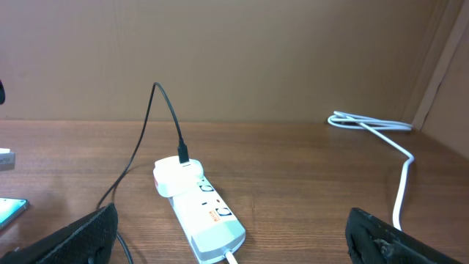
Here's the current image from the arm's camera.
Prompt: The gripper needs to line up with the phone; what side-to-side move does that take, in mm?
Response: left 306 mm

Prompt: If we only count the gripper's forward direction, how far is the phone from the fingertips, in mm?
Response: 181 mm

